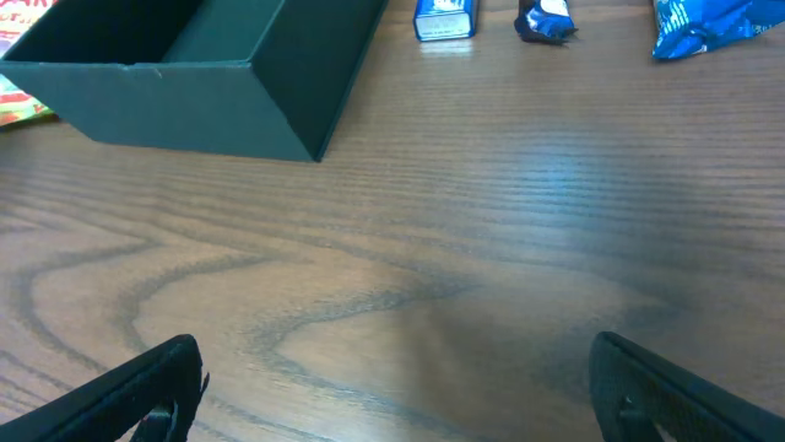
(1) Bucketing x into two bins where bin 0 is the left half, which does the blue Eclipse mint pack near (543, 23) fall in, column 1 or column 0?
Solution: column 1
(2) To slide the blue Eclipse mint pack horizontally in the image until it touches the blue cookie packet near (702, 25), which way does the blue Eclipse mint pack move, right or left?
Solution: right
